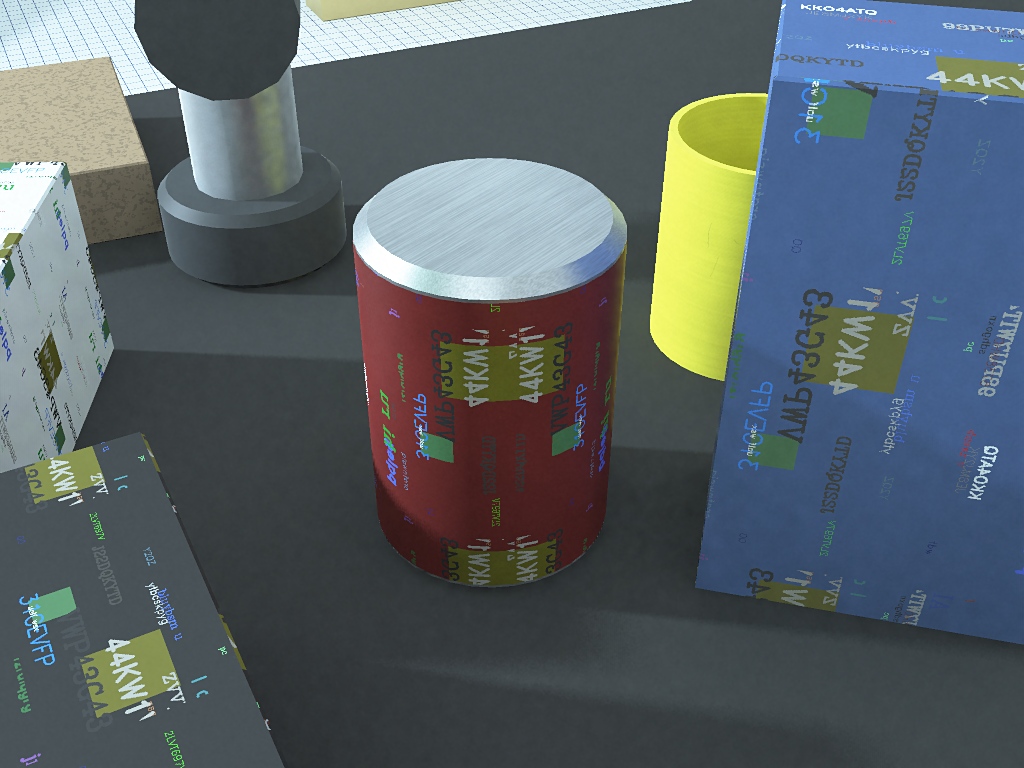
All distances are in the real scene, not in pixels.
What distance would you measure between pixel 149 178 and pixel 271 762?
1.163 ft

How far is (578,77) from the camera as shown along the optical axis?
25.99 inches

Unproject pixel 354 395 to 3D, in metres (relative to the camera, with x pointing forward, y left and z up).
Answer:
(0.413, 0.059, -0.004)

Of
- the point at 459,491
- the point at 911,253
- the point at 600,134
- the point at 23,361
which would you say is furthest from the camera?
the point at 600,134

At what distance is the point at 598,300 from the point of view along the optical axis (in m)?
0.29

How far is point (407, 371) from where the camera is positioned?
293 millimetres

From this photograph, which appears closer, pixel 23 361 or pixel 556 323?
pixel 556 323

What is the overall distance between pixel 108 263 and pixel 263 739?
335 mm

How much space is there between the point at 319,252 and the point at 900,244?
0.28 m

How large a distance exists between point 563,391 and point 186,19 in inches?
8.58

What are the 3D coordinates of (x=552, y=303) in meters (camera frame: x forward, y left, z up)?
(0.276, -0.010, 0.020)

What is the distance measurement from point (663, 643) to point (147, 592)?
0.15 meters

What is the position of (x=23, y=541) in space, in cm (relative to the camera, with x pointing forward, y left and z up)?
(24.2, 10.6, -3.4)

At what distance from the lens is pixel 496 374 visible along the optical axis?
28.5cm

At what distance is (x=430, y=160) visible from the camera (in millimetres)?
571

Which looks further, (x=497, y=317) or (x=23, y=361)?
(x=23, y=361)

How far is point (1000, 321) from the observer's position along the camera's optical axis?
0.26m

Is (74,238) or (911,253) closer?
(911,253)

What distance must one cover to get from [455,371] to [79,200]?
0.28 metres

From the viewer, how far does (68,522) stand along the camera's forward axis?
24.7 centimetres

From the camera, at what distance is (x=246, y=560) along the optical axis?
1.136ft

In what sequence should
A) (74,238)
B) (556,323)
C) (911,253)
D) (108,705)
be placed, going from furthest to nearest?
(74,238), (556,323), (911,253), (108,705)

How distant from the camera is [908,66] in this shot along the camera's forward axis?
245mm
